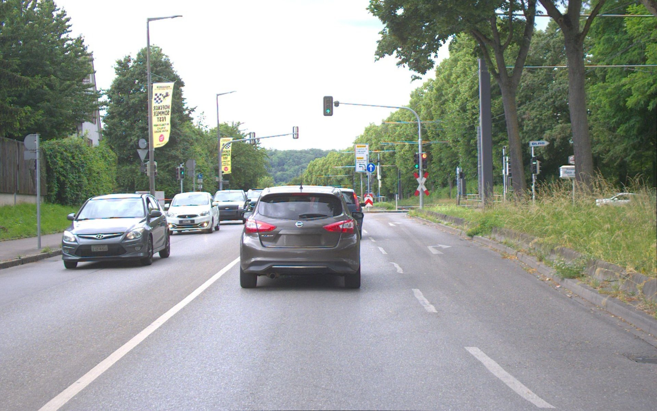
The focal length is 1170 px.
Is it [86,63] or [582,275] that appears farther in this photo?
[86,63]

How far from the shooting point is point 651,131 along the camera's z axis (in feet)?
209

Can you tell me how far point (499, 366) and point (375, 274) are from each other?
10.2 metres

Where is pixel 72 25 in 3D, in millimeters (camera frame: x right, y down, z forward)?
(-12413, -8537, 57422)

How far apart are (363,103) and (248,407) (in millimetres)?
54074

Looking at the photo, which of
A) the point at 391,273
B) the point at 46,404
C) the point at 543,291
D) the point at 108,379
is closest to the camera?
the point at 46,404

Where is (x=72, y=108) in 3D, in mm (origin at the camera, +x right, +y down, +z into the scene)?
(-12049, -4364, 55665)

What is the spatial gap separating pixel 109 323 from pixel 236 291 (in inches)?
157

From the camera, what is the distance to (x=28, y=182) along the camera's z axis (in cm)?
4511

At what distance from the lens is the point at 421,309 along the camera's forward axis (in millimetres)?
14445

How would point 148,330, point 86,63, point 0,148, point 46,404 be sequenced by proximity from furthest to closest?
point 86,63 > point 0,148 > point 148,330 > point 46,404

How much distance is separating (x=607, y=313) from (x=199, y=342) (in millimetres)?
5587

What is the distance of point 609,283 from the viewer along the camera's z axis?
642 inches

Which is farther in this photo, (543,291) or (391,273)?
(391,273)

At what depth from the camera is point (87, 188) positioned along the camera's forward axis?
51.9 metres

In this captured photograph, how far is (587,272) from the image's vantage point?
698 inches

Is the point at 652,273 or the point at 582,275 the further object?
the point at 582,275

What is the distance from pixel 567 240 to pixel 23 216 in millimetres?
22512

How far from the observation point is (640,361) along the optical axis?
10.6 meters

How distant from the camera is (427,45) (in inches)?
1367

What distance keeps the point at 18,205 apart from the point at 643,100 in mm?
30507

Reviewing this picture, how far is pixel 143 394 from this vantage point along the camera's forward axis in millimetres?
8550

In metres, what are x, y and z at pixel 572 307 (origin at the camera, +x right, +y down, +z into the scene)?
(3.14, 1.34, 14.95)
